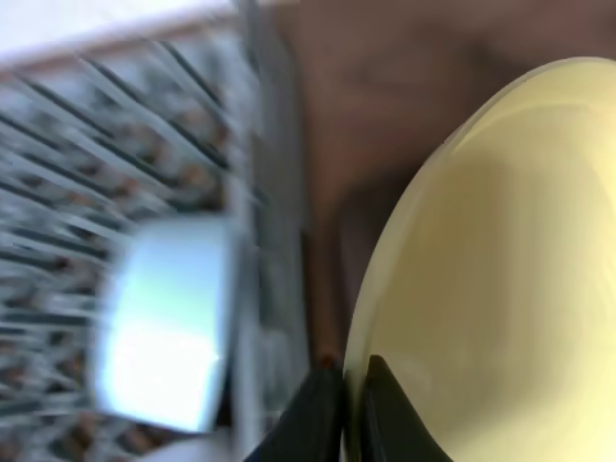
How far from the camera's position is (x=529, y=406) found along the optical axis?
0.114 metres

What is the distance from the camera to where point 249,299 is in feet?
0.687

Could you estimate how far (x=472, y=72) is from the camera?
0.313 metres

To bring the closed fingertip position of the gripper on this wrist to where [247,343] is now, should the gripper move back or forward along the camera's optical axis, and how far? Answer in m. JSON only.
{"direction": "forward", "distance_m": 0.104}

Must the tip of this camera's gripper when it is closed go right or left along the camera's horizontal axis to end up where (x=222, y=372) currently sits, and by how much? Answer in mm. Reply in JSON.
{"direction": "left", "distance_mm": 45}

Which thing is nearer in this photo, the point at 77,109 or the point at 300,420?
the point at 300,420

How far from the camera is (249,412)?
19.0cm

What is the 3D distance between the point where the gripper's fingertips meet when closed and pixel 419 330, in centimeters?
2.3

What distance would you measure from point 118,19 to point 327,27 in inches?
8.01

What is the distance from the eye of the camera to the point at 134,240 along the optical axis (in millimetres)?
213

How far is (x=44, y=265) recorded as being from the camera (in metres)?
0.352

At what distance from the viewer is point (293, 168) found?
30.2 cm

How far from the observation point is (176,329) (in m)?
0.187

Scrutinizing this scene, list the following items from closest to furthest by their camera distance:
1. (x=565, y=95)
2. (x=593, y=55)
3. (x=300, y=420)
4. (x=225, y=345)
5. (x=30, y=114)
(x=300, y=420), (x=565, y=95), (x=225, y=345), (x=593, y=55), (x=30, y=114)

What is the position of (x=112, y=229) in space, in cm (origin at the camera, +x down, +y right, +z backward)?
(-0.2, -15.4, -34.4)

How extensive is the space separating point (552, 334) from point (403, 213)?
0.215ft

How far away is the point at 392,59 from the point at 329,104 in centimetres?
6.3

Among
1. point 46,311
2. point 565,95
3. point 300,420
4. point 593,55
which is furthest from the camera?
point 46,311

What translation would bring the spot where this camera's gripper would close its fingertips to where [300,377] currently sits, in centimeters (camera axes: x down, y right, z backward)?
(5.0, -1.1, -14.3)

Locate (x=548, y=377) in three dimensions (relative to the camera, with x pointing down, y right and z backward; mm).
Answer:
(43, 71, -116)

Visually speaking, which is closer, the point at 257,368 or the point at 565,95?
the point at 565,95

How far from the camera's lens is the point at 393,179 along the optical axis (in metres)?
0.306

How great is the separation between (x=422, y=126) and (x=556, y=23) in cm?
13.2

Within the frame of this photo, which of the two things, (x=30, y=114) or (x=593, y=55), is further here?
(x=30, y=114)

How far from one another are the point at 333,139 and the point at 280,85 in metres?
0.057

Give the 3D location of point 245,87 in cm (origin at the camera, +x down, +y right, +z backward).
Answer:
(-8.2, -3.5, -24.3)

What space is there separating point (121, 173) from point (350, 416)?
32.9 centimetres
